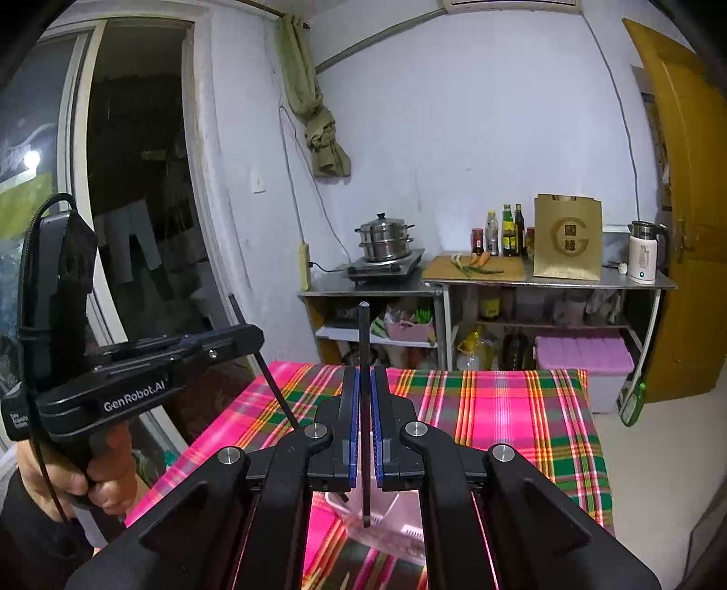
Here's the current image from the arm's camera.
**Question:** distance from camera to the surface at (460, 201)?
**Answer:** 53.0 in

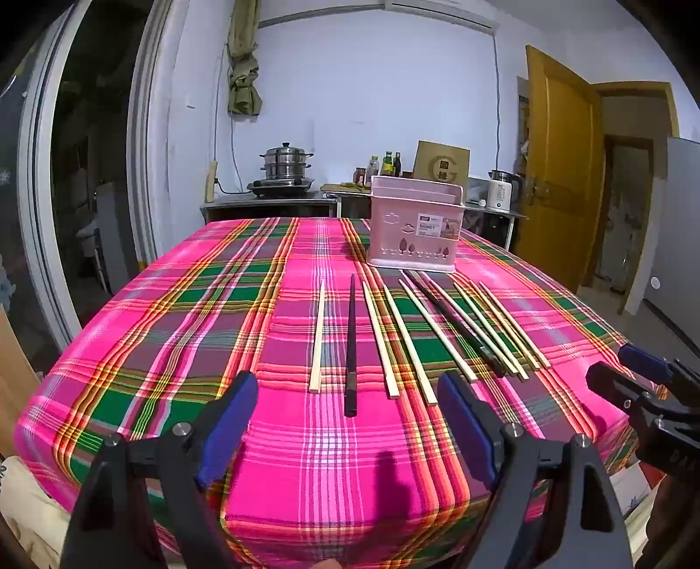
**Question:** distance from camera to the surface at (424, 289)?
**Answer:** 13.5 in

